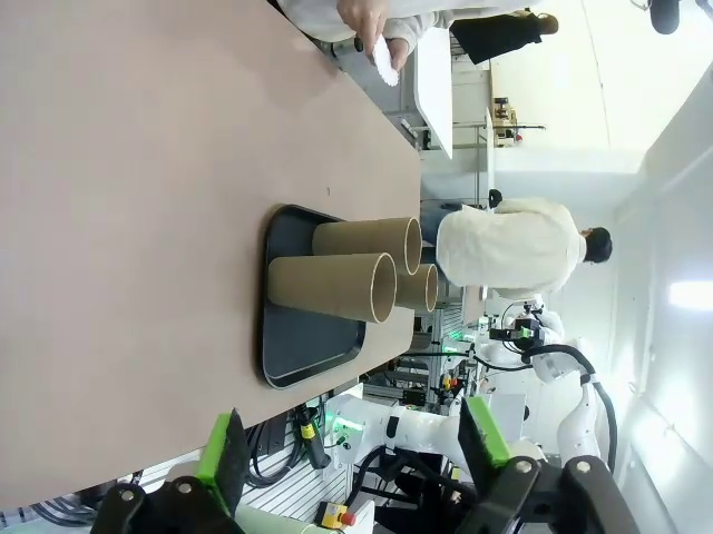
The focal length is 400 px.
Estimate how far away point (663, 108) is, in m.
3.257
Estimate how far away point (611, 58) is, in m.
3.580
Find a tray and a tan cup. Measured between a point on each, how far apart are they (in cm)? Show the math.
Tray: pixel (303, 344), depth: about 62.5 cm
Tan cup: pixel (352, 286), depth: about 45.8 cm
Difference in the image plane: about 12.5 cm
Depth difference = 62.5 - 45.8 = 16.7 cm
Distance = sqrt(difference in the image plane^2 + depth difference^2) = sqrt(12.5^2 + 16.7^2) = 20.9 cm
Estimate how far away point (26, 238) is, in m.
0.237
